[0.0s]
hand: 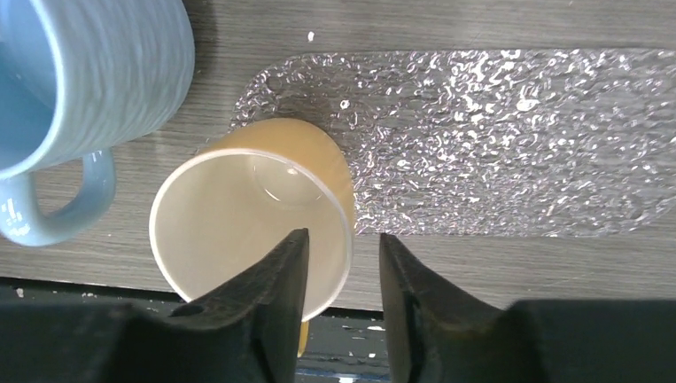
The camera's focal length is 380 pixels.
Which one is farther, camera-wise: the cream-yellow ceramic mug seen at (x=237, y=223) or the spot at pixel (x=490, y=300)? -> Probably the spot at pixel (x=490, y=300).
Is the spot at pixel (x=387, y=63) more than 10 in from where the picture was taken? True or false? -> False.
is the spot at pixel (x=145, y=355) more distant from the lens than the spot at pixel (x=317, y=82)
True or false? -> False.
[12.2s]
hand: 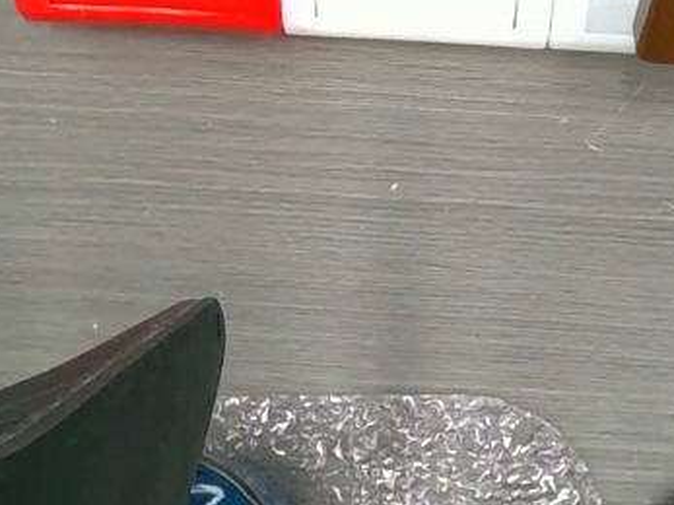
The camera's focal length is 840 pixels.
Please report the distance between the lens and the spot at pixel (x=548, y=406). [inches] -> Roughly 14.1 in.
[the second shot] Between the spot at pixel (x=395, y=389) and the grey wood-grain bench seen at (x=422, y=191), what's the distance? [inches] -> Approximately 3.6 in.
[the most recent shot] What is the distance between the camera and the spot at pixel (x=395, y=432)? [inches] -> About 14.3 in.
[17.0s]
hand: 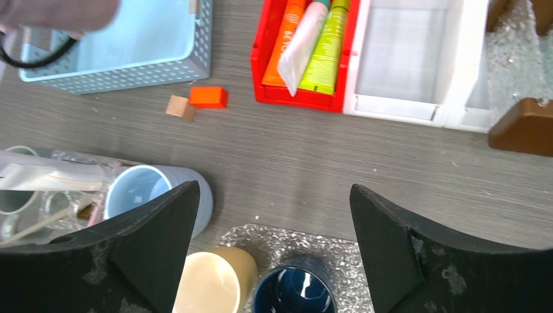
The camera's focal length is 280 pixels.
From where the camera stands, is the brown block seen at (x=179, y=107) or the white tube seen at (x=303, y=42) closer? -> The white tube, I think.
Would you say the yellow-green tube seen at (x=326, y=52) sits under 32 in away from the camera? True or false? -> True.
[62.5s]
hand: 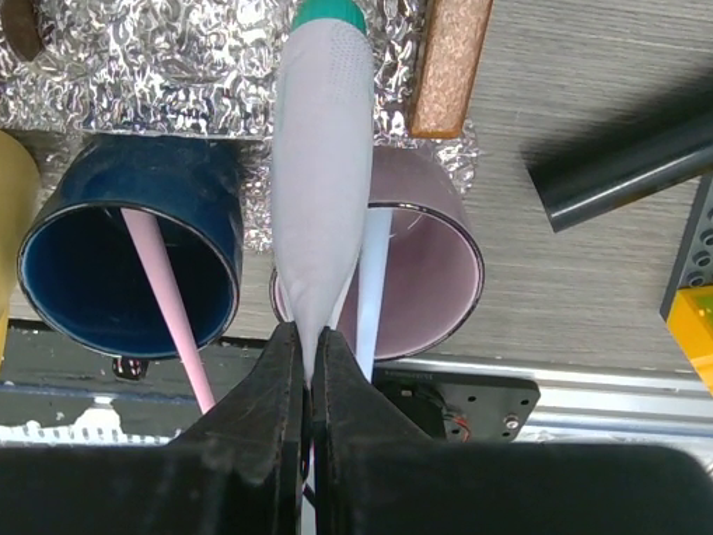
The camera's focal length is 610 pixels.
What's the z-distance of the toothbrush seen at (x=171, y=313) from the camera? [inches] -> Roughly 10.5 in.
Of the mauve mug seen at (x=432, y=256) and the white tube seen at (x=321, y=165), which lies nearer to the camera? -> The white tube is closer to the camera.
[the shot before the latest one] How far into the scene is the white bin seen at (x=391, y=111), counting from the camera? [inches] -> Depth: 13.5 in.
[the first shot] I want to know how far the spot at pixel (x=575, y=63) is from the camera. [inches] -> Maybe 8.3 in.
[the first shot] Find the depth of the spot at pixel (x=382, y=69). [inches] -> About 8.7 in from the camera.
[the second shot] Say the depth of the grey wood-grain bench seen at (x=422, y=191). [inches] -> The grey wood-grain bench seen at (x=422, y=191) sits about 15.3 in away.
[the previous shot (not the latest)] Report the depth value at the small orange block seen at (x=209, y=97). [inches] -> Around 16.4 in.
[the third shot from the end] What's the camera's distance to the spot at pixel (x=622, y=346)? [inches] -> Estimated at 14.2 in.
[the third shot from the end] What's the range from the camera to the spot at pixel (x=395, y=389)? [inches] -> Looks like 14.5 in.
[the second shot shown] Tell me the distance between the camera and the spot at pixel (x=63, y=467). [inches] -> I'd say 4.0 in.
